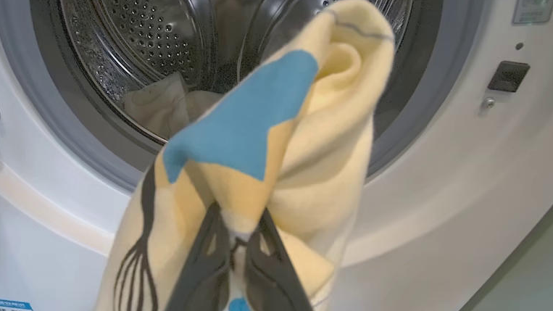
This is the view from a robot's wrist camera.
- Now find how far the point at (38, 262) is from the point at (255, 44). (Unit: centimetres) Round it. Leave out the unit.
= 46
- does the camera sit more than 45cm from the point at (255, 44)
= Yes.
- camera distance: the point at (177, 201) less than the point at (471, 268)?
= Yes.
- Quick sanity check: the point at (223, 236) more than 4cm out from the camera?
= Yes.
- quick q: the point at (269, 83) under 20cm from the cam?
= Yes.
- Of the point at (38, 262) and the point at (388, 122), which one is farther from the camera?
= point at (38, 262)
